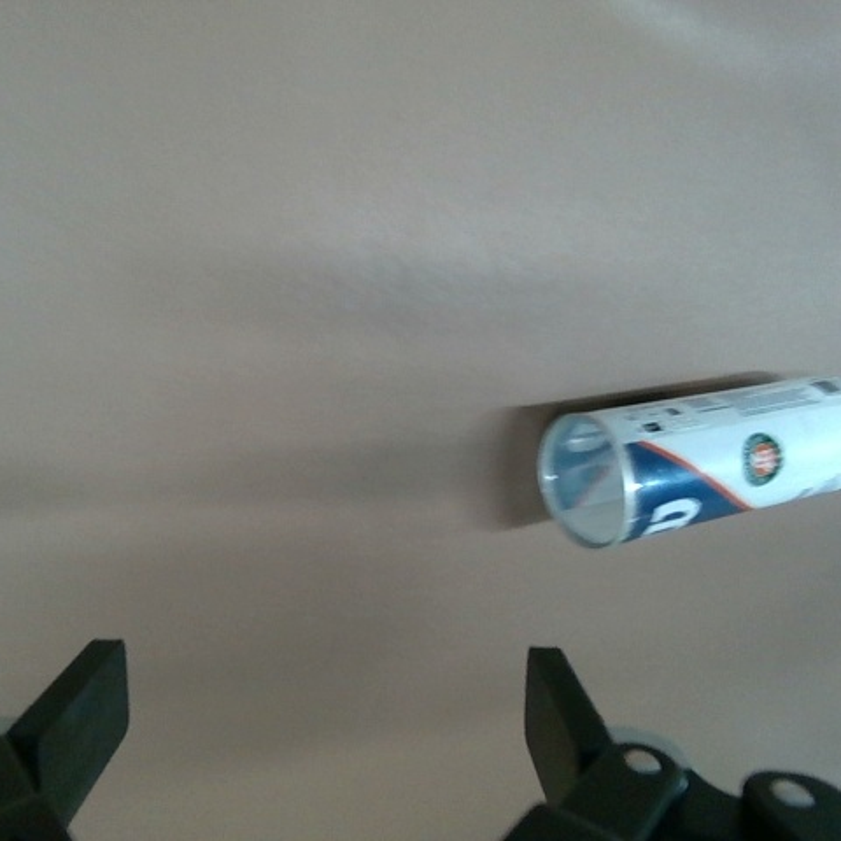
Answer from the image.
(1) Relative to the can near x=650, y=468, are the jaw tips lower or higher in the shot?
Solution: In the shot, the jaw tips appear lower than the can near x=650, y=468.
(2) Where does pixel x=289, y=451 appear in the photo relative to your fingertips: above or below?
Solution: In the photo, pixel x=289, y=451 is above the fingertips.
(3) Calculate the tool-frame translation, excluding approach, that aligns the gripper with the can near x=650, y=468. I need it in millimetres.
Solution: It's 156 mm right and 24 mm up.
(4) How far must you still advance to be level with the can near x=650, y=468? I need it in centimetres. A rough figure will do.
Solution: 19 cm ahead.
